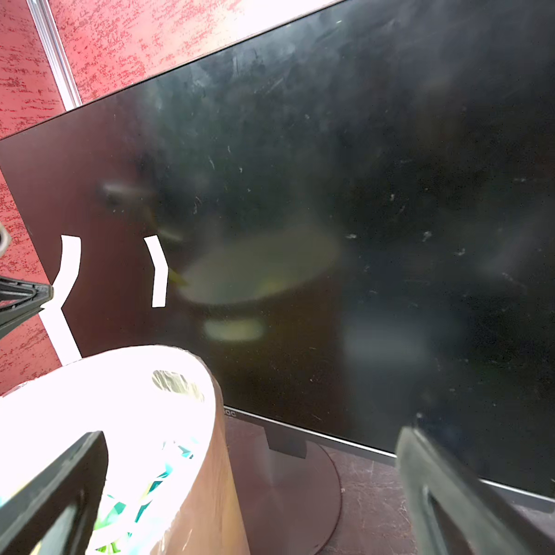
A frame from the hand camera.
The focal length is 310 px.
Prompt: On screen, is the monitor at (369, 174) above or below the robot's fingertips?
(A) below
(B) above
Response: B

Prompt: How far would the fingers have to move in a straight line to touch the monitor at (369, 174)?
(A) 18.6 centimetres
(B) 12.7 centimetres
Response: A

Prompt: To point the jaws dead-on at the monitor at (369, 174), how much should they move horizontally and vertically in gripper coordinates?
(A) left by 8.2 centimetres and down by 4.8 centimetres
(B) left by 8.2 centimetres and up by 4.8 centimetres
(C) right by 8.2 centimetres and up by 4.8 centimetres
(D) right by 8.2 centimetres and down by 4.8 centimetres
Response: C

